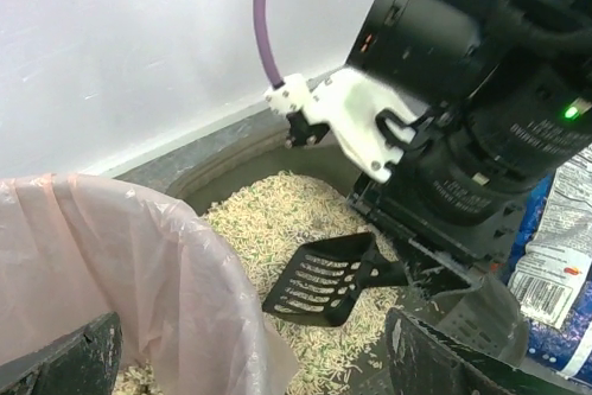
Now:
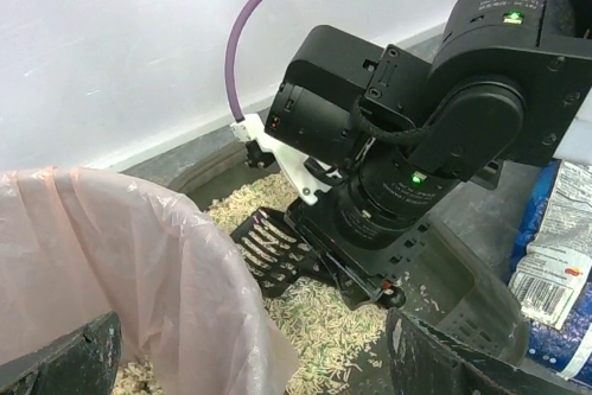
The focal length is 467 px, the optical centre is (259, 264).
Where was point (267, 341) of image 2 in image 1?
[266, 346]
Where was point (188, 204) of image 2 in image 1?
[185, 210]
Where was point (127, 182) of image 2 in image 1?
[125, 188]
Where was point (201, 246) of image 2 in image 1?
[199, 251]
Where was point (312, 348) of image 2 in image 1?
[312, 349]
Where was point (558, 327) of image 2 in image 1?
[557, 327]
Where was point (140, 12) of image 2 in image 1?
[137, 16]
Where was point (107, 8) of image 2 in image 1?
[104, 13]
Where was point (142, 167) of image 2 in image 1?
[141, 170]
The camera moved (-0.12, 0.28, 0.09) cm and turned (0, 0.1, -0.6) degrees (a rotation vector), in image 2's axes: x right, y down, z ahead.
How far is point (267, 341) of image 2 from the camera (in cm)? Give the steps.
Match in image 1: (266, 346)
Lens distortion: small
With the camera's turn undone = (266, 346) rotated by (0, -0.1, 0.6) degrees = (264, 346)
Shift in y = 346 - 341 = 5 px, too small to triangulate
Depth by eye ≈ 21.4 cm
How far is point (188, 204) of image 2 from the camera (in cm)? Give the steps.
Match in image 1: (185, 210)
Lens distortion: small
With the camera's turn undone = (185, 210) rotated by (0, -0.1, 0.6) degrees = (185, 209)
Shift in y = 209 - 204 = 5 px, too small to triangulate
Depth by eye ≈ 24.6 cm
